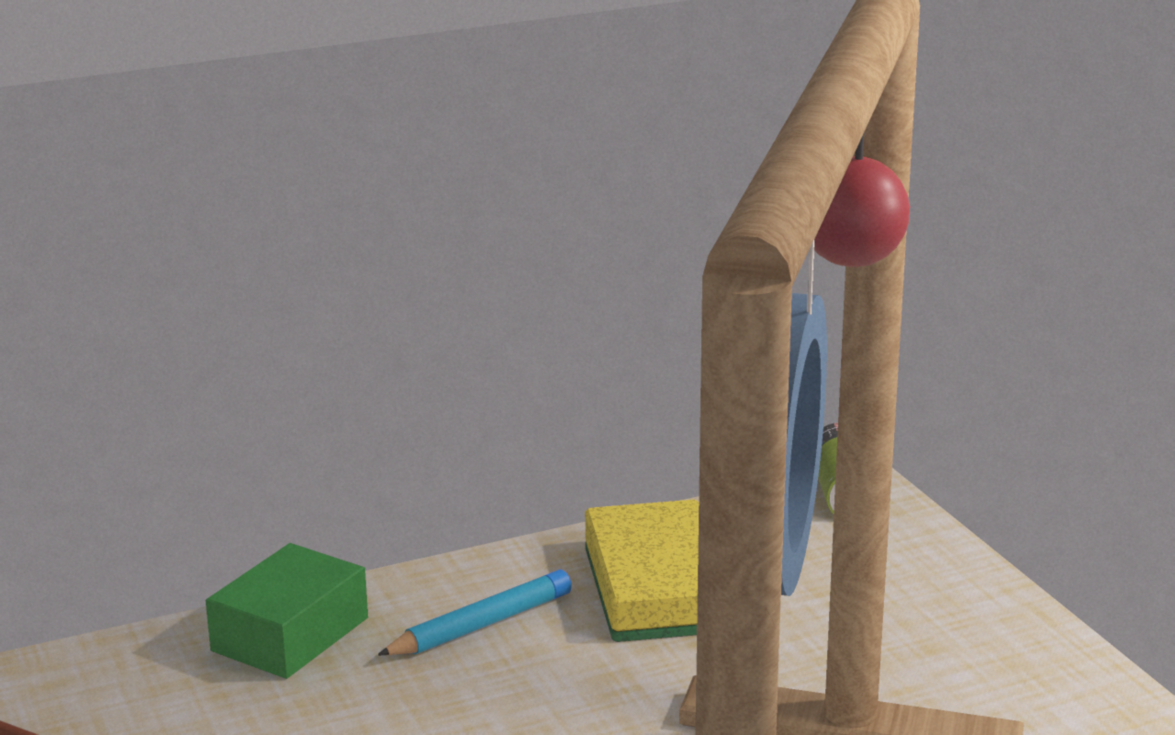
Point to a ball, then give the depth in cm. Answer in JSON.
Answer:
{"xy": [864, 216], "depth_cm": 77.5}

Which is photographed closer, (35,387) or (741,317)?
(741,317)

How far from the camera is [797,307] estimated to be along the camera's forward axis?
0.702m

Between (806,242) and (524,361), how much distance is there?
3037mm

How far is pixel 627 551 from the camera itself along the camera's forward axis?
1087 mm

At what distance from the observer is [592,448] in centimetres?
331.7

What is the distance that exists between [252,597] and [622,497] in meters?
2.144

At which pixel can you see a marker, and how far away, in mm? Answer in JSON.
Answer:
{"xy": [480, 614], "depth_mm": 1060}

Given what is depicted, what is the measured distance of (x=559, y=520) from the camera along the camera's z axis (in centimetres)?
310.4

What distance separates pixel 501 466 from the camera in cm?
326.5

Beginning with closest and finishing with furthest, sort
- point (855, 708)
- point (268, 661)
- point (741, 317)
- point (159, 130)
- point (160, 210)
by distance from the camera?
point (741, 317)
point (855, 708)
point (268, 661)
point (160, 210)
point (159, 130)

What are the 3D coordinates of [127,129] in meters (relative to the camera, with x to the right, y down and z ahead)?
(-1.081, -0.559, 4.823)

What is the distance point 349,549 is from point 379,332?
2.592ft

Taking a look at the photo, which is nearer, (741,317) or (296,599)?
(741,317)

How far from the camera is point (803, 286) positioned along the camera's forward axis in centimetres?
392.3

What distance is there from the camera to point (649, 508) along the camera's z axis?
112.9cm

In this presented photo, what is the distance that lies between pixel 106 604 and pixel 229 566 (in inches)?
7.34

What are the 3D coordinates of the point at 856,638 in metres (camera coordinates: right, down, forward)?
(0.123, 0.125, 0.943)

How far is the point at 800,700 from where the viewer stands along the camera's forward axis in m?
0.985
